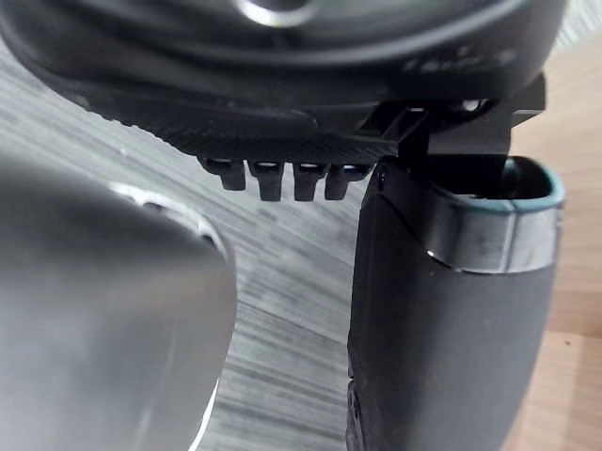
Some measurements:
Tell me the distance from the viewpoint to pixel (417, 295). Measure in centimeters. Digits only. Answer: 4.9
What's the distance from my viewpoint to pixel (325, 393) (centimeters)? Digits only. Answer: 64.9
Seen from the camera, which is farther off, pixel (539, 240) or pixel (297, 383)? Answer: pixel (297, 383)
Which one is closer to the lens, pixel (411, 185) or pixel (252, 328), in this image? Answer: pixel (411, 185)
